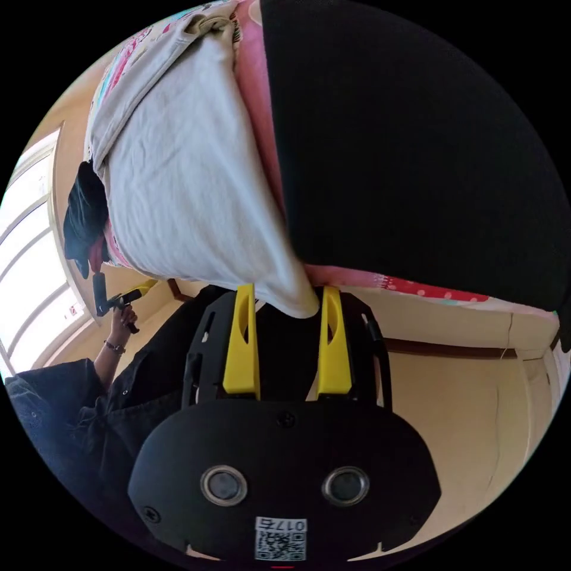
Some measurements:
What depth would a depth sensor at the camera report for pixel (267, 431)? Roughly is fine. That's 4 centimetres.
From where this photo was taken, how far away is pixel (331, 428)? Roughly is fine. About 4 centimetres from the camera.
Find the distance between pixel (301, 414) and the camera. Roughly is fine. The depth is 4 centimetres.
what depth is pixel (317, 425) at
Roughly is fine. Its depth is about 4 centimetres.
